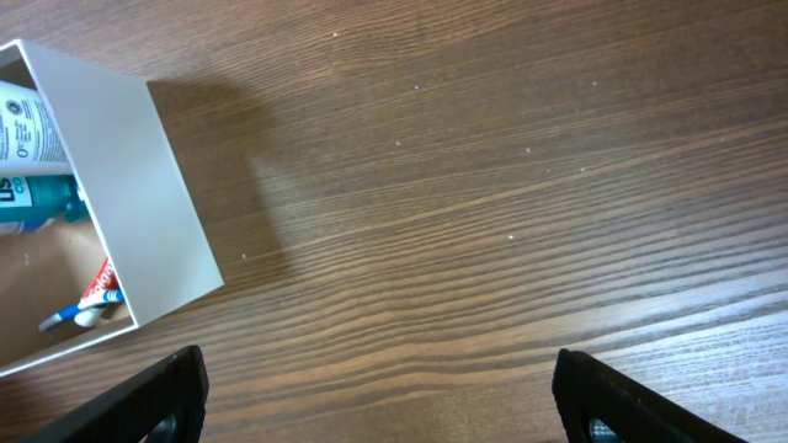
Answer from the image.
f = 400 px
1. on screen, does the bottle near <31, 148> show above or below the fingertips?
Above.
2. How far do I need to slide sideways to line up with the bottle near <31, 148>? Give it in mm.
214 millimeters to the left.
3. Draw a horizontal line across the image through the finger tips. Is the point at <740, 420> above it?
No.
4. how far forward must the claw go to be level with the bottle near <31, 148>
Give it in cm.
About 15.8 centimeters.
